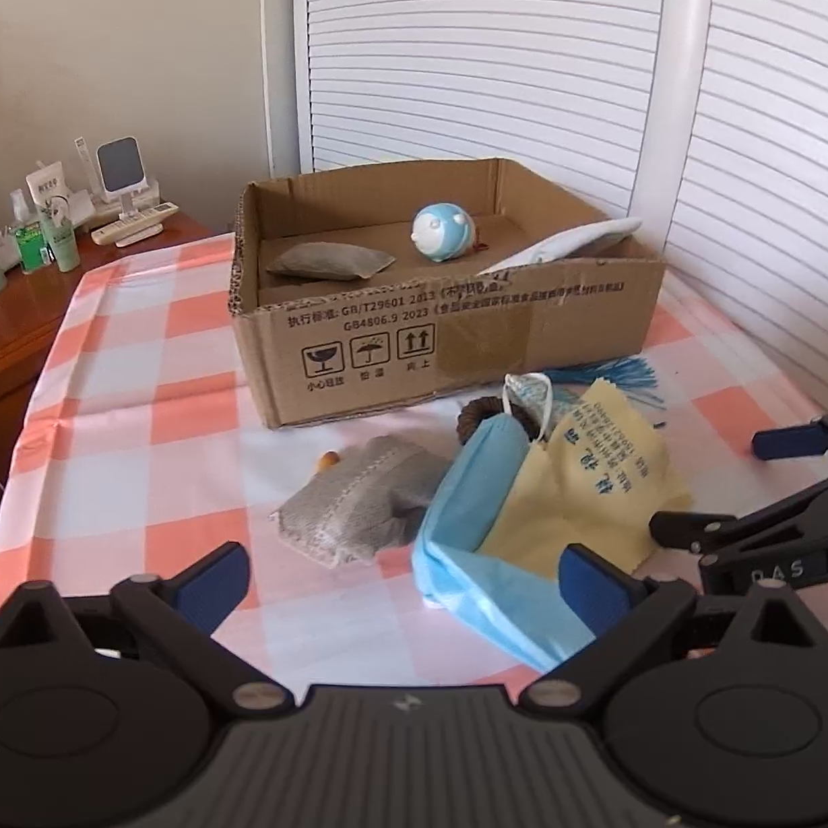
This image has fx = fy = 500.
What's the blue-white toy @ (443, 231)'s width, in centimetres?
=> 5.0cm
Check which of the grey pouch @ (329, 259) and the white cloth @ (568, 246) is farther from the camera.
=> the grey pouch
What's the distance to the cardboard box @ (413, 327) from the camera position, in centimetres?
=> 24.9cm
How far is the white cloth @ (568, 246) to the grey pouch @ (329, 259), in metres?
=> 0.173m
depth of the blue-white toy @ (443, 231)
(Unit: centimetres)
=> 35.6cm
